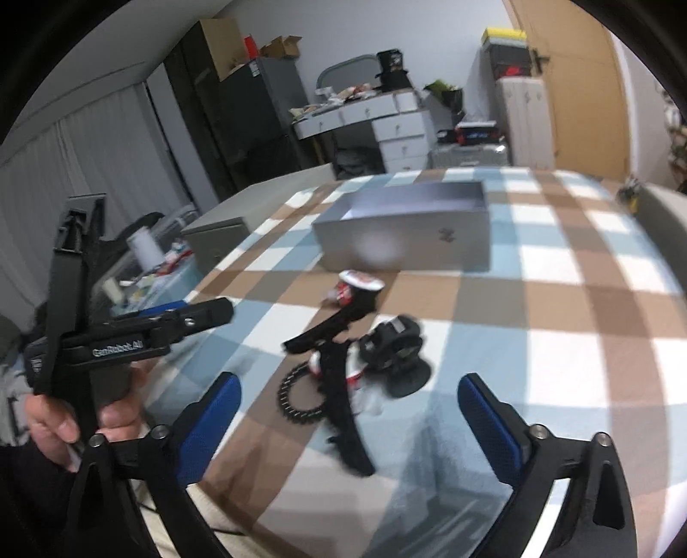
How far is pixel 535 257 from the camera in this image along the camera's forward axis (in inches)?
8.88

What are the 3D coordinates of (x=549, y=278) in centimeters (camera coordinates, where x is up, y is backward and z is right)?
(1.9, -19.8, 18.7)

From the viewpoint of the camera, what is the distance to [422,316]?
215mm

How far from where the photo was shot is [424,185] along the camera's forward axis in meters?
0.289

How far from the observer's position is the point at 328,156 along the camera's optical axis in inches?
81.09

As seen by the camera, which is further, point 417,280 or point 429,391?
point 417,280

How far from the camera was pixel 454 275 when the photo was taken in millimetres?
243

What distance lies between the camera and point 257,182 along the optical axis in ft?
7.326

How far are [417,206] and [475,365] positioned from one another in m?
0.220

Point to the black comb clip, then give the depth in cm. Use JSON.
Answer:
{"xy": [343, 404], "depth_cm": 14.5}

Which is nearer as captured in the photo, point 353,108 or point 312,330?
point 312,330

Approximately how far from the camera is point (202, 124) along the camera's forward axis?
6.443 feet

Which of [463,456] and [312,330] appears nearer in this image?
[463,456]

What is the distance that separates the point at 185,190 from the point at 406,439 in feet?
11.641

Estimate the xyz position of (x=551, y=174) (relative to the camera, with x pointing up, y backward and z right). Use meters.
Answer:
(0.261, -0.393, 0.421)

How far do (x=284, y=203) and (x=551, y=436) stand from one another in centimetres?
65.2

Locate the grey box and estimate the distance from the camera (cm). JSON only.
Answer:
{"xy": [403, 236], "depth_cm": 24.4}

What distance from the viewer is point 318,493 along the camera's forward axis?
124 millimetres

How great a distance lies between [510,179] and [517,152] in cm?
121.2
